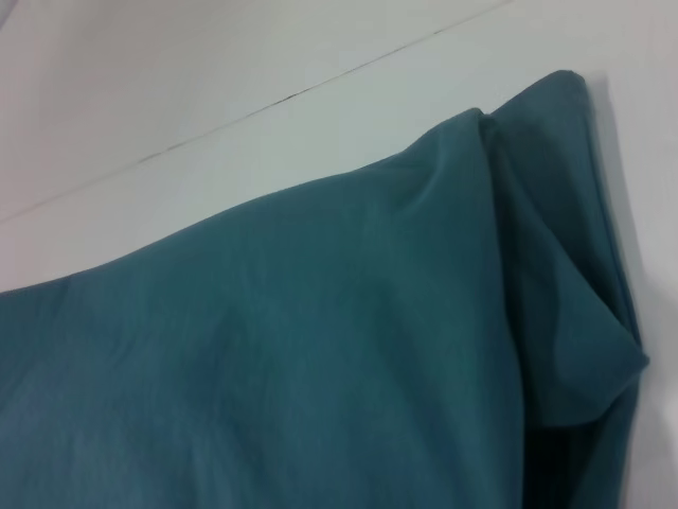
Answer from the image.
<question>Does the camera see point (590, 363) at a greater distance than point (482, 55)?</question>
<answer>No</answer>
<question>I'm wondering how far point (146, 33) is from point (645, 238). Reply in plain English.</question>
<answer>~573 mm</answer>
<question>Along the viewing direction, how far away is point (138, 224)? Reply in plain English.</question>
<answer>Somewhere near 462 mm.</answer>
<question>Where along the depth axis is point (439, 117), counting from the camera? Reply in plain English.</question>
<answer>342 mm or so.</answer>
